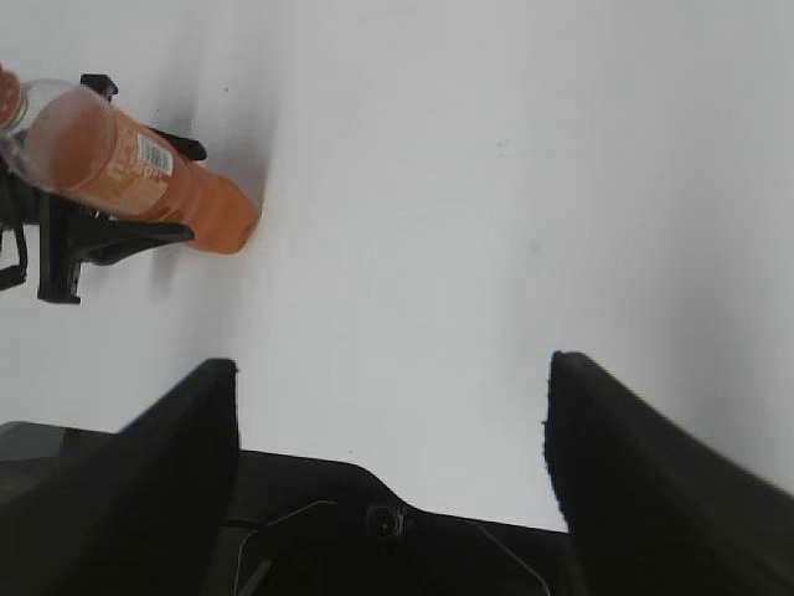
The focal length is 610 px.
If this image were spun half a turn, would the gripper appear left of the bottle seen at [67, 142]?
yes
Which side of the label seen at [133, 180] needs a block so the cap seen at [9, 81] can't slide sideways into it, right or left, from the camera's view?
left
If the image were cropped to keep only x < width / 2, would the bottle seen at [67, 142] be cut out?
no
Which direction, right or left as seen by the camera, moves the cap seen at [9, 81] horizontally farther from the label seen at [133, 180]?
left
